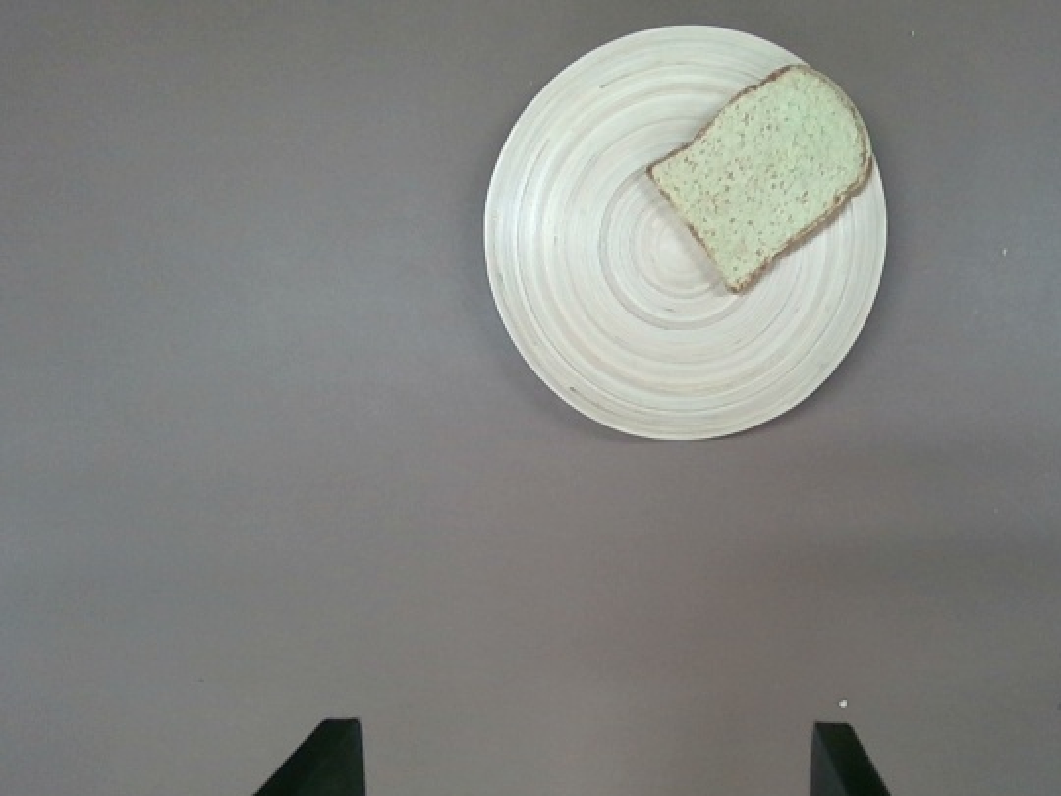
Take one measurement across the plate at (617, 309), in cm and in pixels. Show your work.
Real span ≈ 30.4 cm
Edge pixels: (560, 74), (803, 398)
Apparent span = √((803 − 560)² + (398 − 74)²) = 405 px
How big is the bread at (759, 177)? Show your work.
Real span ≈ 14.2 cm
Edge pixels: (692, 233), (851, 102)
Apparent span = √((851 − 692)² + (233 − 102)²) = 206 px
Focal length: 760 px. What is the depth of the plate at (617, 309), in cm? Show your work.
Distance from the camera = focal length × real span ÷ apparent span = 760 × 30.4 ÷ 405 = 57.0 cm
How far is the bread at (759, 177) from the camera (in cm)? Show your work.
Distance from the camera = focal length × real span ÷ apparent span = 760 × 14.2 ÷ 206 = 52.4 cm
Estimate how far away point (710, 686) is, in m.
0.67
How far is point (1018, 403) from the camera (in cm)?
61.4
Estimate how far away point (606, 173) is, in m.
0.59
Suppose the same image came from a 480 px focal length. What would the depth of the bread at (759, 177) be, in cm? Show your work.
Distance from the camera = focal length × real span ÷ apparent span = 480 × 14.2 ÷ 206 = 33.1 cm
